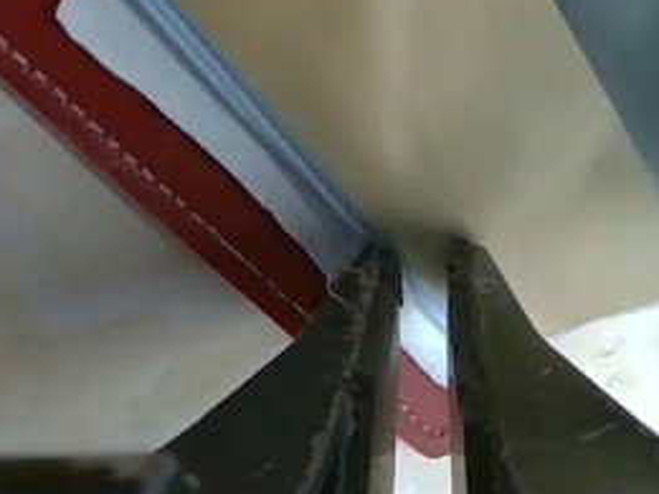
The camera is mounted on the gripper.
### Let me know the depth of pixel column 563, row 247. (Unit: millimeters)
Approximately 149 mm

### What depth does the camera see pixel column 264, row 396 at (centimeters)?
Approximately 9.6 cm

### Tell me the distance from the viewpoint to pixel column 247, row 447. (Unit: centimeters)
Approximately 8.5 cm

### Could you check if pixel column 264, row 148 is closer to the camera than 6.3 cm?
No

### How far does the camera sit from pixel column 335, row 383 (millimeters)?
Approximately 98 mm

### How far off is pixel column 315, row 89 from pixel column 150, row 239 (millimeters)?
Approximately 27 mm

